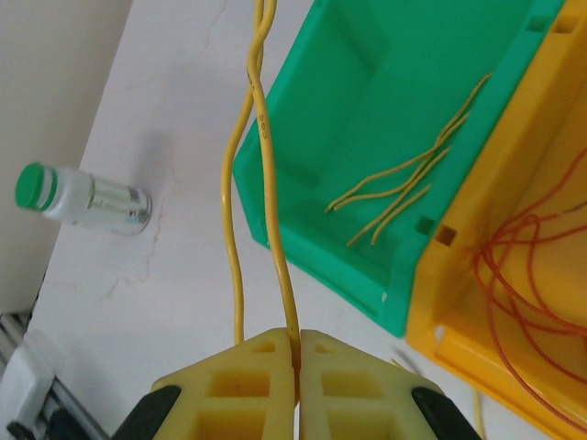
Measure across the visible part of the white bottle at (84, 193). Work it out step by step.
Physical size: about 4.5 cm
Endpoints: (77, 223), (89, 174)
Size in pixels = sqrt((89 - 77)^2 + (223 - 174)^2) = 50 px
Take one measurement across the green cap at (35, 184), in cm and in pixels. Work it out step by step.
Physical size: about 3.7 cm
Endpoints: (31, 208), (40, 164)
Size in pixels = sqrt((40 - 31)^2 + (208 - 164)^2) = 45 px
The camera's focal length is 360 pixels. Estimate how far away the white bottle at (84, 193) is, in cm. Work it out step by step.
Depth = focal length * physical size / size in pixels = 360 * 4.5 / 50 = 32.4 cm
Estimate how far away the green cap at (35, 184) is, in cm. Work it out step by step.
Depth = focal length * physical size / size in pixels = 360 * 3.7 / 45 = 29.6 cm
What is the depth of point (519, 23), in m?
0.184
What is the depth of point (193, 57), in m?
0.385
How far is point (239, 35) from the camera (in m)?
0.351
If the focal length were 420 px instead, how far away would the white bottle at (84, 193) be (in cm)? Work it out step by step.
Depth = focal length * physical size / size in pixels = 420 * 4.5 / 50 = 37.8 cm
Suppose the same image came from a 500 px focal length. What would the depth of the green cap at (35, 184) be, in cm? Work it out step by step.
Depth = focal length * physical size / size in pixels = 500 * 3.7 / 45 = 41.1 cm
